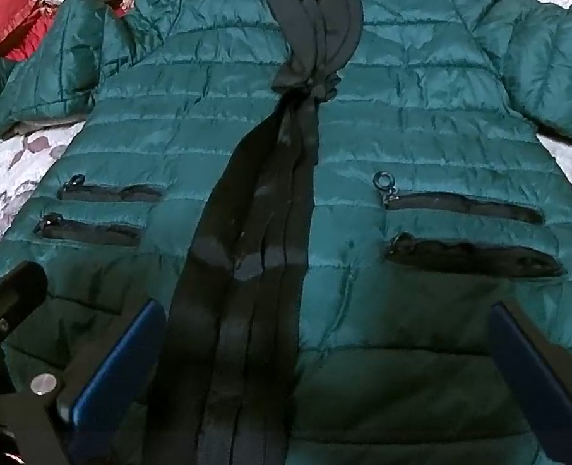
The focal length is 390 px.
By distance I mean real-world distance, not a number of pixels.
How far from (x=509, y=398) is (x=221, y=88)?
0.354 meters

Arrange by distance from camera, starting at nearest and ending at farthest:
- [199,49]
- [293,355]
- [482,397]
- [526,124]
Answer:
[482,397] → [293,355] → [526,124] → [199,49]

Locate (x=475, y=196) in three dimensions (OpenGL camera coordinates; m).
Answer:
(0.125, 0.022, -0.234)

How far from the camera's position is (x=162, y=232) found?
24.1 cm

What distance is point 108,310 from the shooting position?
20.9 cm

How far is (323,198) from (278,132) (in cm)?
8.9

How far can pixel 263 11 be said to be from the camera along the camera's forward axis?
1.220 feet

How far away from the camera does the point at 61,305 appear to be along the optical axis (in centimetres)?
21.3

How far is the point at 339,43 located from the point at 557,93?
21.9cm

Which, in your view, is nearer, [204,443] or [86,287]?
[204,443]

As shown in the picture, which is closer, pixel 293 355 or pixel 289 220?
pixel 293 355

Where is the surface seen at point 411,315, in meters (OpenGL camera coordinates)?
(0.062, -0.043, -0.186)

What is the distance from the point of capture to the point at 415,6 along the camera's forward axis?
331mm

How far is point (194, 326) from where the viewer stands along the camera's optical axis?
0.201m

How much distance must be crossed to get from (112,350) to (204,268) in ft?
0.452

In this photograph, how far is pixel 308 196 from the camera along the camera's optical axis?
25.0 cm

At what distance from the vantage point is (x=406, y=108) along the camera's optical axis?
1.028 feet

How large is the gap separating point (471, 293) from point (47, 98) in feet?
1.478

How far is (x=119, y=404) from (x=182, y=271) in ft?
0.449

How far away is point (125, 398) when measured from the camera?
0.086 meters

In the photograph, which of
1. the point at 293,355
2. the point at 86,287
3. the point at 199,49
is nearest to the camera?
the point at 293,355

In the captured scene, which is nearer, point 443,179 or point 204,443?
point 204,443

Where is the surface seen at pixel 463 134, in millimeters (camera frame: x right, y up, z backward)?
(140, 76, -277)
